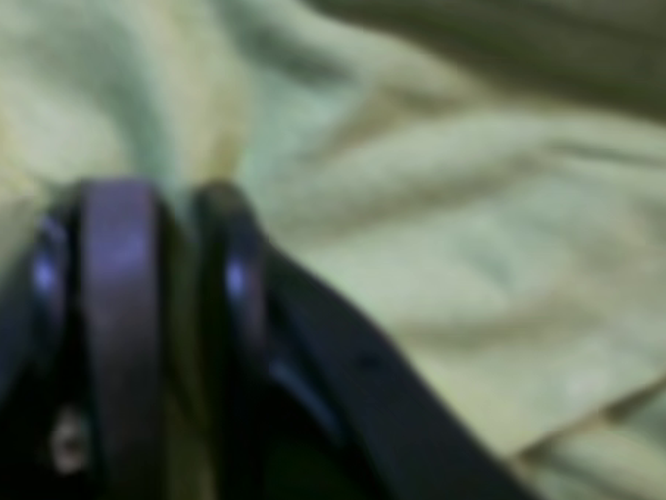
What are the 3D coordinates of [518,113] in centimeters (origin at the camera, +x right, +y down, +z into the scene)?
(2.5, -1.9, 12.1)

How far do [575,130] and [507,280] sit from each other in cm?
2.4

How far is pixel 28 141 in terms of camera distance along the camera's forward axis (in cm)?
10.4

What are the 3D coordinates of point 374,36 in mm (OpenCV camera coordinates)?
(5, -29, 113)

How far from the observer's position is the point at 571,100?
123mm

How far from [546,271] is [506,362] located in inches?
0.54

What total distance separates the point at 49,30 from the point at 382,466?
0.246 ft

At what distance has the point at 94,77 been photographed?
0.107m

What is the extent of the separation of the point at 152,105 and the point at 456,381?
2.16 inches

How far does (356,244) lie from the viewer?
113mm

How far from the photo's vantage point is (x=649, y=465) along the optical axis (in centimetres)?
12.0

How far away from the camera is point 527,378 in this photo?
11.5 centimetres

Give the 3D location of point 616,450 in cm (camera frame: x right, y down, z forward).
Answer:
(3.8, 2.8, 11.9)

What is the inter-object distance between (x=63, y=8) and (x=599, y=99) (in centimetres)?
7.5

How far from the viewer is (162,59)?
10.7cm

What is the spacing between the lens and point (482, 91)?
0.392 feet

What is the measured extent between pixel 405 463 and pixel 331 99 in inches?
2.28

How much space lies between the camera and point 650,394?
12.2cm
